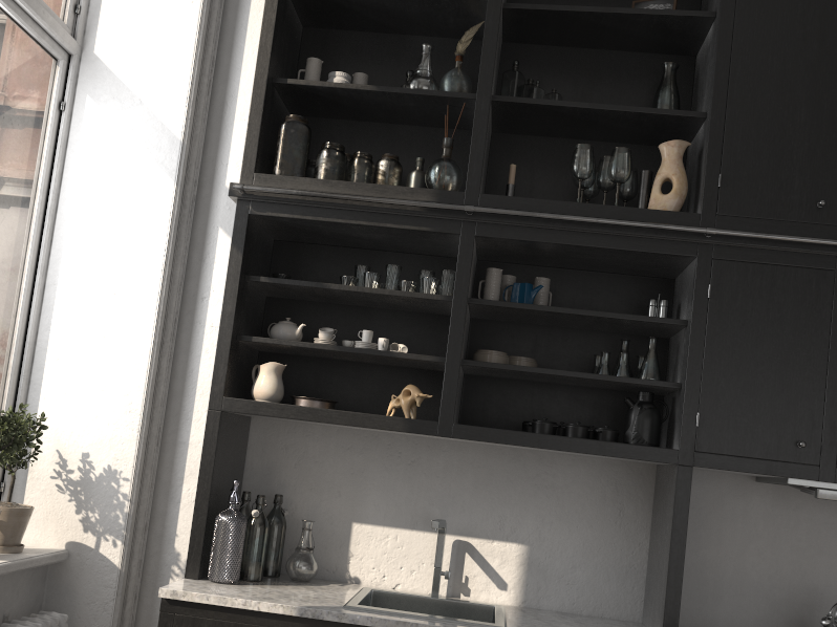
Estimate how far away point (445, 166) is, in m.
3.250
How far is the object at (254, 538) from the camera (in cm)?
331.2
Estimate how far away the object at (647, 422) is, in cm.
322.3
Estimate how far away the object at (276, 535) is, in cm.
346.7
